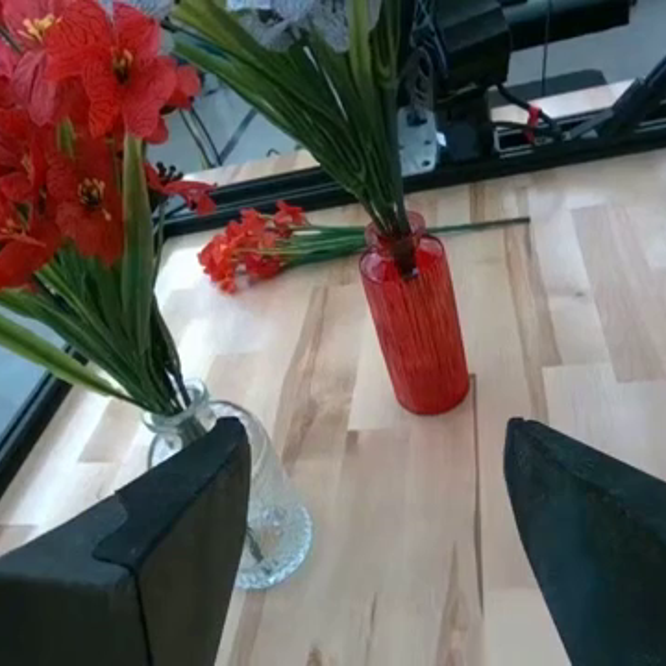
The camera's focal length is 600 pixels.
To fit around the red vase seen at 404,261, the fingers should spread 4.9 centimetres.
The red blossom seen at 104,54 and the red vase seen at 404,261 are 22.3 centimetres apart.
